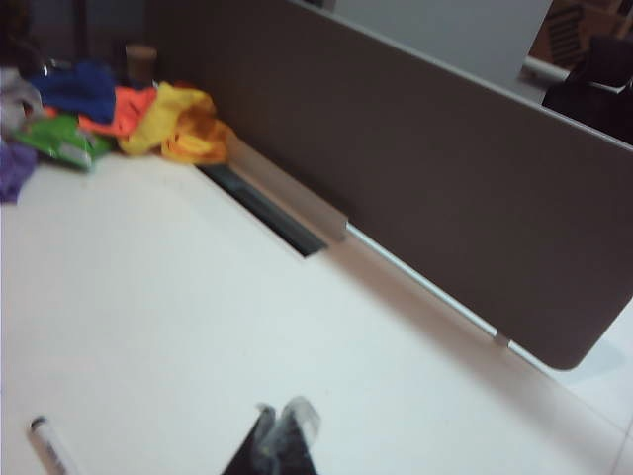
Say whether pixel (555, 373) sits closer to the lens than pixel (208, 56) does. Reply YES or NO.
YES.

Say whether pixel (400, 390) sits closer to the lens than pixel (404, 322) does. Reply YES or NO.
YES.

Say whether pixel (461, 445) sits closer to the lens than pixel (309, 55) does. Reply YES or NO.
YES.

